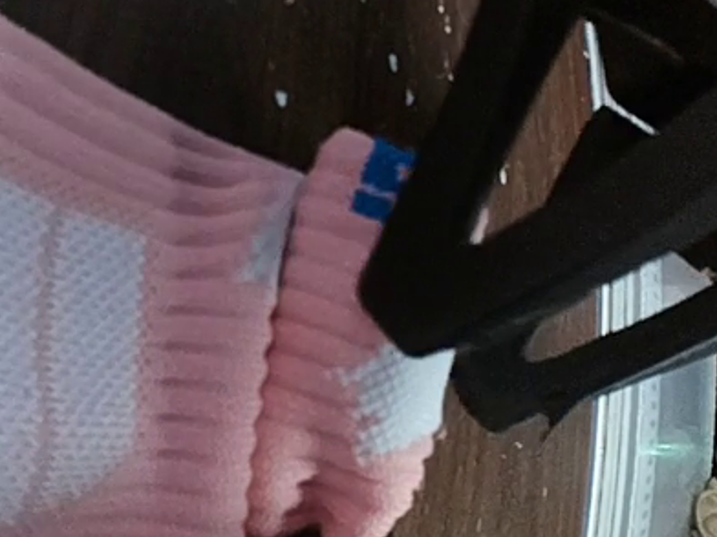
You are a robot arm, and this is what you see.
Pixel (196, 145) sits 89 millimeters from the camera.
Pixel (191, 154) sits 88 millimeters from the camera.
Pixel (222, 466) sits 83 millimeters from the camera.
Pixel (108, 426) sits 75 millimeters from the camera.
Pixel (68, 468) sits 70 millimeters from the camera.
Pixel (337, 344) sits 86 millimeters from the camera.
